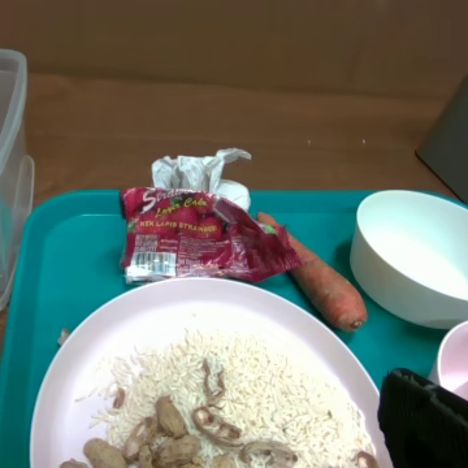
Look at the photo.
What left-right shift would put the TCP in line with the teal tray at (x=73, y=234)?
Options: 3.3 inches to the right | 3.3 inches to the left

3.3 inches to the left

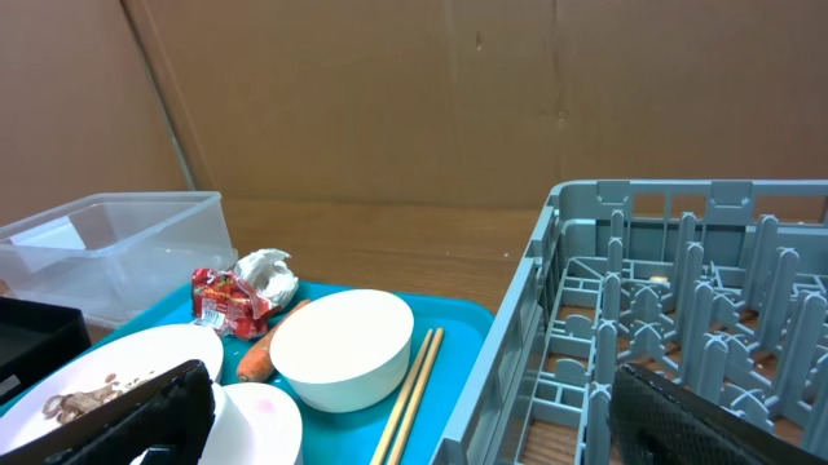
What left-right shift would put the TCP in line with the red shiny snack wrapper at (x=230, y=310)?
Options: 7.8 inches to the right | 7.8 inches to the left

7.8 inches to the left

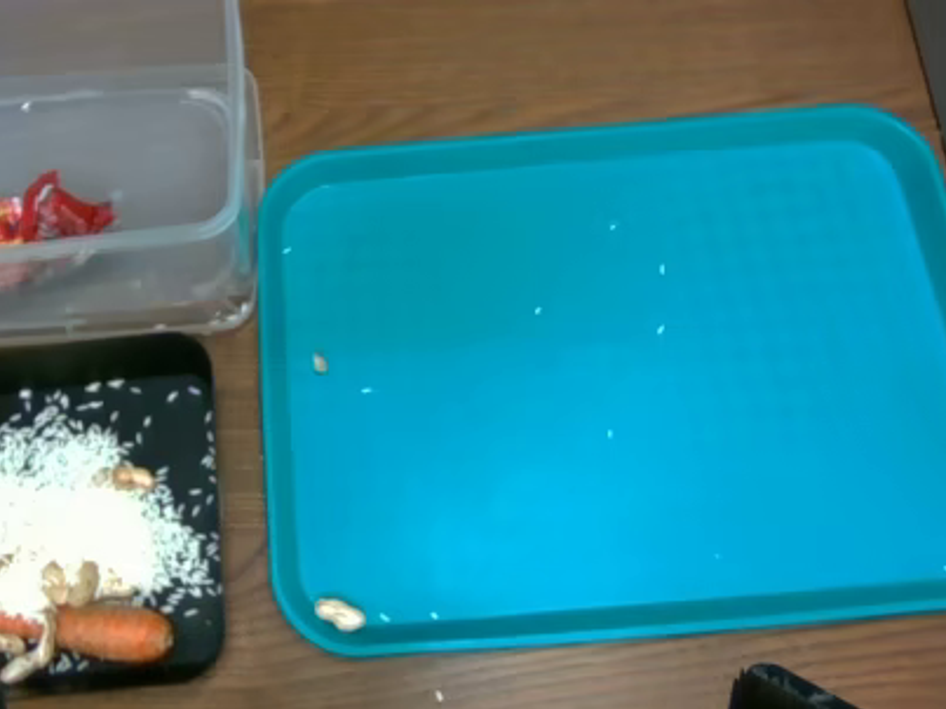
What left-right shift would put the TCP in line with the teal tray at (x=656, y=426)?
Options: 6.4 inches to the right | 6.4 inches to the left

6.4 inches to the right

